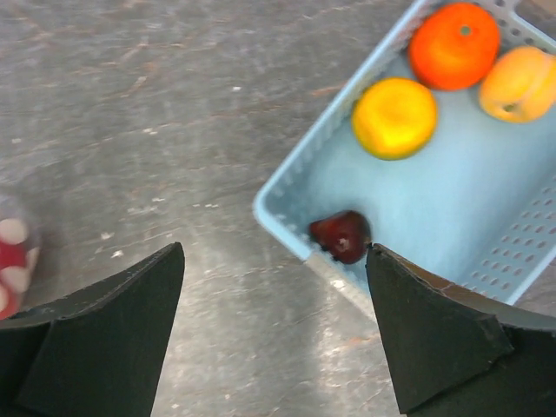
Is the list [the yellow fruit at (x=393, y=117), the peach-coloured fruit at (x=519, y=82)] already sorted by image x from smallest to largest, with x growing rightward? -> Yes
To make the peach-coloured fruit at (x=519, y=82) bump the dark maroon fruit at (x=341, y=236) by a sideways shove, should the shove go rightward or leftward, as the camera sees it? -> Leftward
